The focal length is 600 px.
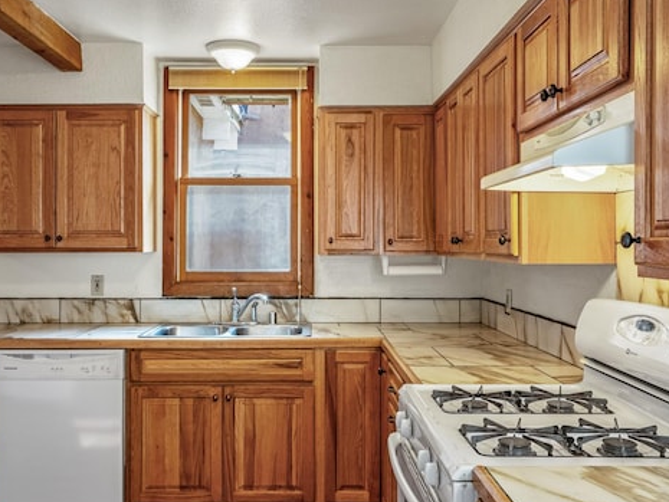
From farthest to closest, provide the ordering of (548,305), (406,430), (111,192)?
(111,192) > (548,305) > (406,430)

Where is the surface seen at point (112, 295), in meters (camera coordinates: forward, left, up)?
(3.38, 1.27, -0.26)

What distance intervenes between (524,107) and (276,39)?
5.36 ft

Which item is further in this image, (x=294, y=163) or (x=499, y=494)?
(x=294, y=163)

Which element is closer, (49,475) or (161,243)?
(49,475)

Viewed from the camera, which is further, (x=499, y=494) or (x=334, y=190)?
(x=334, y=190)

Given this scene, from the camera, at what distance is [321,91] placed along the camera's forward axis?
3199 millimetres

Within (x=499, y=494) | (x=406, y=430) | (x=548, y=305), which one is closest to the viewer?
(x=499, y=494)

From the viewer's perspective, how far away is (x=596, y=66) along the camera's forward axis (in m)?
1.43

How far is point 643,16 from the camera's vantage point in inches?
45.8

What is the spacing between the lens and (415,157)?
318 cm

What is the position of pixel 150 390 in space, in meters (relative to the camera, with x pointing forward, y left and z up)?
(2.80, 0.87, -0.66)

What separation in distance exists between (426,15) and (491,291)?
4.81ft

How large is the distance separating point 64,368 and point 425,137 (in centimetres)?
214

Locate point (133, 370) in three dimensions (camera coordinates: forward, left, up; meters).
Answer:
(2.80, 0.95, -0.57)

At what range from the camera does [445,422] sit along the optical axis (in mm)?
1502

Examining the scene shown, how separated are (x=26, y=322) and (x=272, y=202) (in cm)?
156

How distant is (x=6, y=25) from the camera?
8.06ft

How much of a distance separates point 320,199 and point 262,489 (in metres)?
1.48

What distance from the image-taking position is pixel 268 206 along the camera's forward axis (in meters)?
3.51

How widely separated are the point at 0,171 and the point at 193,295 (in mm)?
1203

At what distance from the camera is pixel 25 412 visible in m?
2.74

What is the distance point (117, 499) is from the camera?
9.06ft
